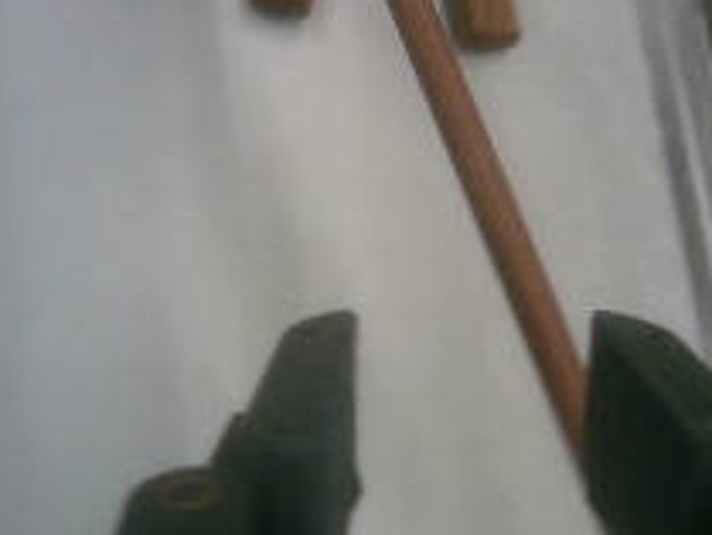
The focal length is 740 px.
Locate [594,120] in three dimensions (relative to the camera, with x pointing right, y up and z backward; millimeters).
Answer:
(70, 42, -214)

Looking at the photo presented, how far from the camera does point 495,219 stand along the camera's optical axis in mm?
202

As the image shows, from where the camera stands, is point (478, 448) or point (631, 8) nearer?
point (478, 448)

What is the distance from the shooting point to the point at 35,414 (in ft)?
0.56

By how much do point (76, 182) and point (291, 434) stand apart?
0.13 metres

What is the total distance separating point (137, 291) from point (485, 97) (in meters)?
0.11

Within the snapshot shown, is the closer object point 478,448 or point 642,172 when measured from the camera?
point 478,448

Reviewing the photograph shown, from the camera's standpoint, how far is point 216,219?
7.41 inches

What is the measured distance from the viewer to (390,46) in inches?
8.14

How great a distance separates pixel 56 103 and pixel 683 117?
0.17m

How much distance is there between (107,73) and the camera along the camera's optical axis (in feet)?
0.62

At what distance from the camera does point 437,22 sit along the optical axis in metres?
0.21

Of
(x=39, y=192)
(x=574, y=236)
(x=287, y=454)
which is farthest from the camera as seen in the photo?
(x=574, y=236)

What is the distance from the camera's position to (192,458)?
176 mm

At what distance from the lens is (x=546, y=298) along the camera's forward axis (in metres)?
0.20

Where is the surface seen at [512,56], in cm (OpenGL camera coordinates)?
(4.5, 6.0, -21.3)

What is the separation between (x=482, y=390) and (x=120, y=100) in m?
0.12

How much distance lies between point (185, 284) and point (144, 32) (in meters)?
0.07

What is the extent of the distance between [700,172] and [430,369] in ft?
0.34

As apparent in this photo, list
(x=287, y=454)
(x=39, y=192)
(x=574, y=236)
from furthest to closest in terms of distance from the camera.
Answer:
(x=574, y=236), (x=39, y=192), (x=287, y=454)

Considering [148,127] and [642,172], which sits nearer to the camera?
[148,127]

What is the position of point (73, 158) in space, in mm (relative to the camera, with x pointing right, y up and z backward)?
(-67, 26, -184)

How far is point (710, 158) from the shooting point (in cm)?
21.9
